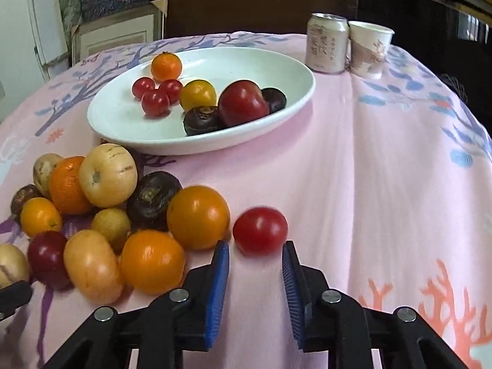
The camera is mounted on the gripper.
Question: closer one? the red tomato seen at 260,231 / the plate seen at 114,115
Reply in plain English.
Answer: Of the red tomato seen at 260,231 and the plate seen at 114,115, the camera is closer to the red tomato.

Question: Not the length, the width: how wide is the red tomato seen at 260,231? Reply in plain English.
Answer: The width across the red tomato seen at 260,231 works out to 31 mm.

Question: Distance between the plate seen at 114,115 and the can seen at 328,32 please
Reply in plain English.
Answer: The distance of the plate seen at 114,115 from the can seen at 328,32 is about 306 mm.

